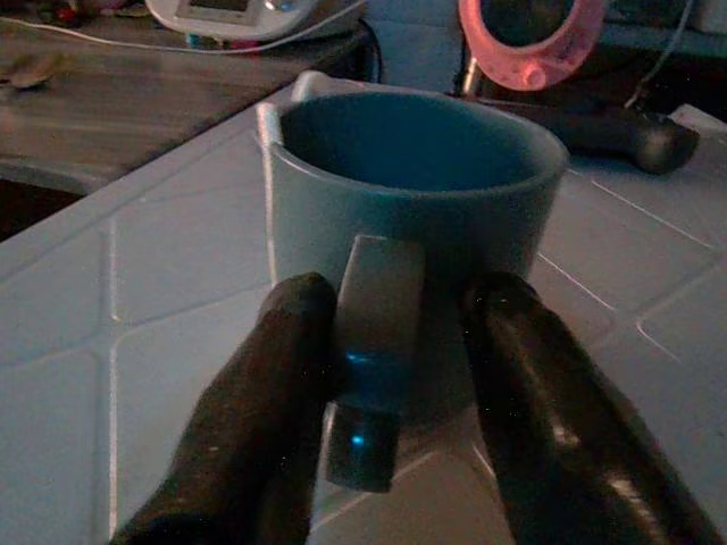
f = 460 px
Q1. Between the spot at pixel 410,336 and the spot at pixel 153,301, which is at greater depth?
A1. The spot at pixel 153,301

Q2. Work out how far the blue mug @ 415,217 is from the camera's viewpoint. Use millimetres. (Use "skip" if it's out of view.)
A2. 93 millimeters

